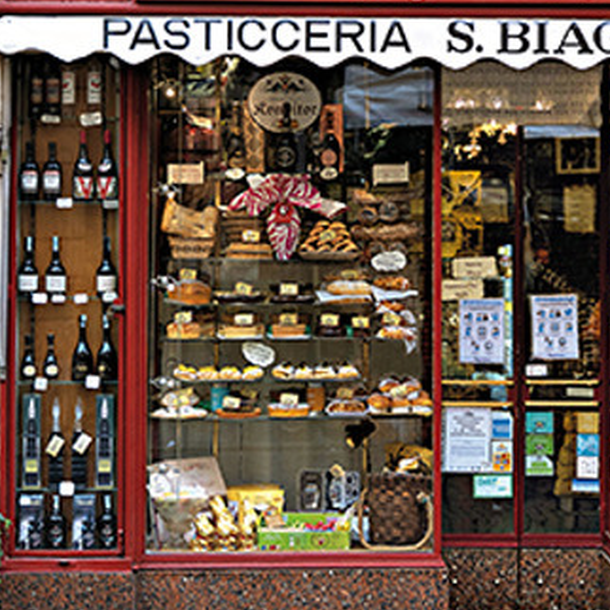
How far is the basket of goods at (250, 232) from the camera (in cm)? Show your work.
Edges: (222, 251), (271, 251)
Actual span ~ 29.5 cm
Span in pixels = 271 - 222 = 49 px
Focal length ~ 1510 px
Distance = focal length * actual span / span in pixels = 1510 * 29.5 / 49 = 909.1 cm
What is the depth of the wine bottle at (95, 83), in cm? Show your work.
Edges: (95, 62), (94, 107)
Actual span ~ 26.6 cm
Span in pixels = sqrt((95 - 94)**2 + (107 - 62)**2) = 45 px
Distance = focal length * actual span / span in pixels = 1510 * 26.6 / 45 = 892.6 cm
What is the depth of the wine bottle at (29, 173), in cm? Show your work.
Edges: (29, 140), (29, 200)
Actual span ~ 35.0 cm
Span in pixels = 200 - 140 = 60 px
Distance = focal length * actual span / span in pixels = 1510 * 35.0 / 60 = 880.8 cm
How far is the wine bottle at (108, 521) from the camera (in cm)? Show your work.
Edges: (106, 492), (108, 549)
Actual span ~ 33.1 cm
Span in pixels = sqrt((108 - 106)**2 + (549 - 492)**2) = 57 px
Distance = focal length * actual span / span in pixels = 1510 * 33.1 / 57 = 876.9 cm
